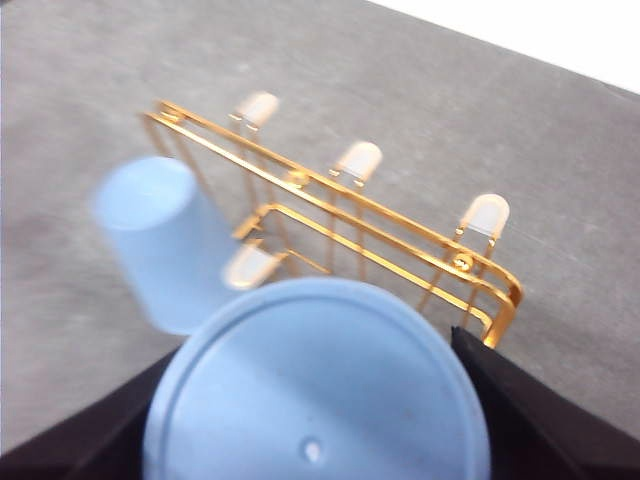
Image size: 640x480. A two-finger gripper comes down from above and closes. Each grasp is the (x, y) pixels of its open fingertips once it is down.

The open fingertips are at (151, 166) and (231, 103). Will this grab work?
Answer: No

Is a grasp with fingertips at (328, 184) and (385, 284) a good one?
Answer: No

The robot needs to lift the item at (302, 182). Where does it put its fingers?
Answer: [[274, 233], [332, 177]]

